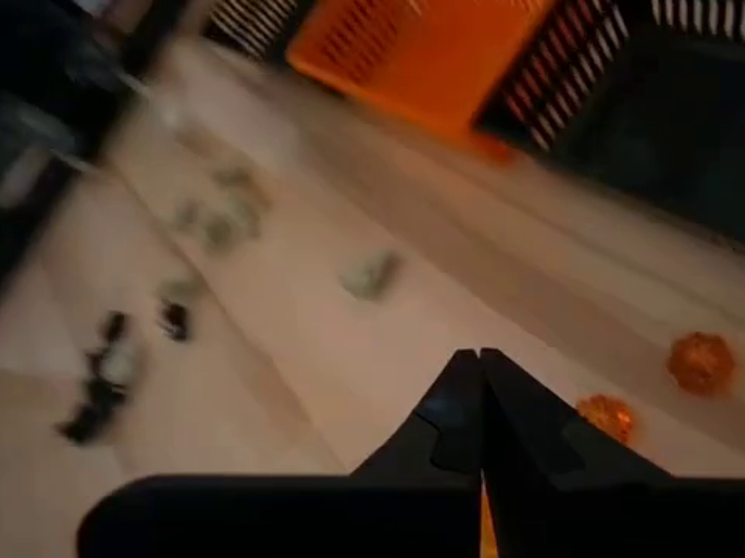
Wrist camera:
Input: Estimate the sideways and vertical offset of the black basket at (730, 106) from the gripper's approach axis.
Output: 12.2 cm to the right, 5.1 cm up
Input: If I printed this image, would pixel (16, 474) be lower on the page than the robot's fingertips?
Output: yes
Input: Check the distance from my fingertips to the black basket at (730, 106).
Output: 18.9 cm
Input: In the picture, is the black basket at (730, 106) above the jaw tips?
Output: yes
